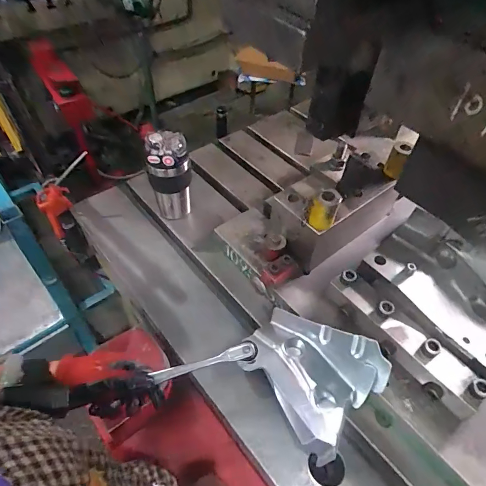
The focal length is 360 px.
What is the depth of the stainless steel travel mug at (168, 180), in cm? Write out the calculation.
Edge pixels: (166, 130), (172, 220)
Actual span ~ 18.2 cm
Span in the image = sqrt((172 - 166)**2 + (220 - 130)**2) = 90 px
Depth = focal length * actual span / span in the image = 360 * 18.2 / 90 = 72.8 cm
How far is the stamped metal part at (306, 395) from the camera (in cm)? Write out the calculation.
Edge pixels: (272, 313), (382, 392)
Actual span ~ 20.0 cm
Span in the image = sqrt((382 - 272)**2 + (392 - 313)**2) = 135 px
Depth = focal length * actual span / span in the image = 360 * 20.0 / 135 = 53.3 cm
